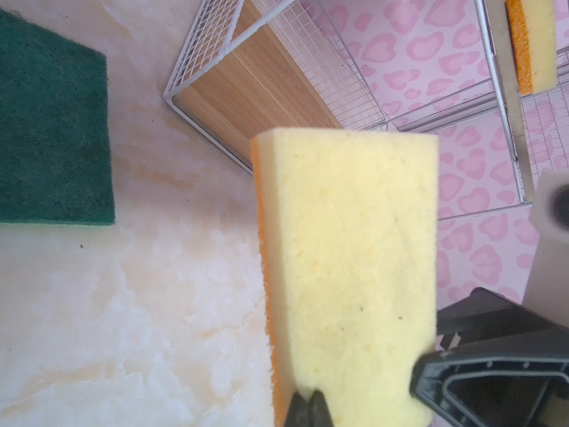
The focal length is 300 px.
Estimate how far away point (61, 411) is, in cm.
18.4
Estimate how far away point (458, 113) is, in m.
0.783
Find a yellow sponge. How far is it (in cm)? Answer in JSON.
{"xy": [348, 188], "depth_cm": 9.3}
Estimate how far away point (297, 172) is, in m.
0.082
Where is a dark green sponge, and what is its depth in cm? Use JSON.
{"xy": [37, 172], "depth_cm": 17.3}
